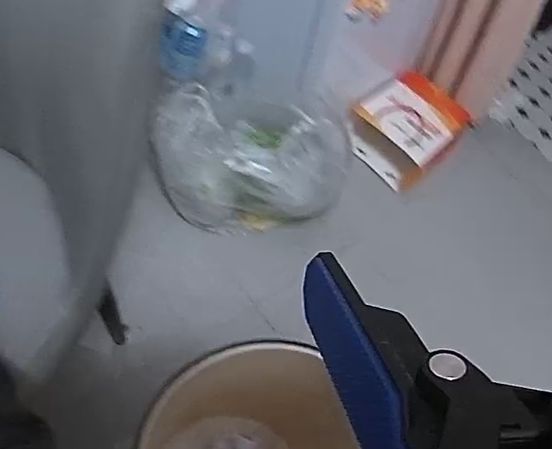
> What is the direct line distance between the spot at (341, 324) and the spot at (494, 221)? [centimeters] A rough figure will do. Don't use digits.
One hundred twenty-three centimetres
> Please tell me the depth of the spot at (481, 57) as seen from the camera. [centimeters] A rough figure will do. Don't use digits.
One hundred seventeen centimetres
> From where the camera stands, is the spot at (372, 318) or the spot at (311, 421) closer?
The spot at (372, 318)
> In this picture, how far from the camera is the spot at (477, 294)? [centimeters] A rough figure will do. Don't use digits.
One hundred nine centimetres
> In this picture, how far from the camera is the spot at (341, 324)? [centimeters] A rough figure will do. Don't use digits.
Ten centimetres
